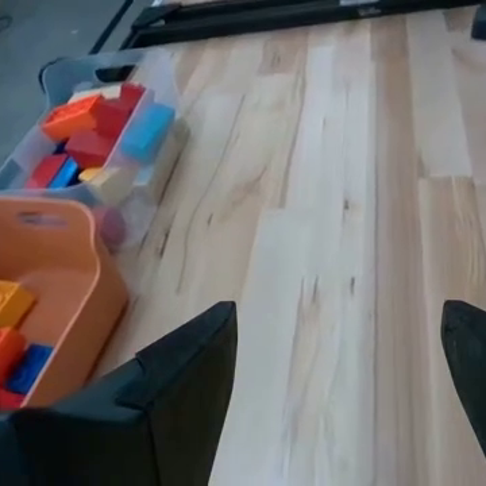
If I slice the image with a vertical cut through the gripper, which piece, left or right, would contain the brick at pixel column 2, row 303? Left
Which sideways direction, left or right, would not bring the gripper nearer to the brick at pixel column 2, row 303 as the camera sees it? Right
